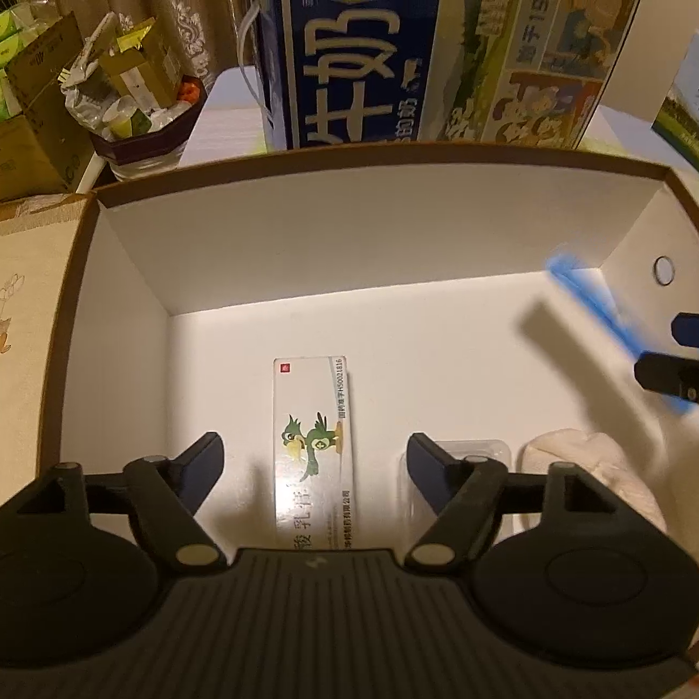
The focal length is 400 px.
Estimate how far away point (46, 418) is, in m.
0.11
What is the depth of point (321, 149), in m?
0.16
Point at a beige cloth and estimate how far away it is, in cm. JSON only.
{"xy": [596, 453], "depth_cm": 16.3}
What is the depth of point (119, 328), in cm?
17.8
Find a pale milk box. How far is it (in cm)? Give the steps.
Location: (315, 507)
Opposite edges: (273, 455), (351, 452)
Size in the image = sqrt((351 - 273)^2 + (455 - 452)^2) = 78 px
True size ≈ 3.8 cm
Depth = focal length * true size / size in the image = 400 * 3.8 / 78 = 19.5 cm
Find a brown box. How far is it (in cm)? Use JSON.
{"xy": [147, 74], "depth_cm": 66.5}
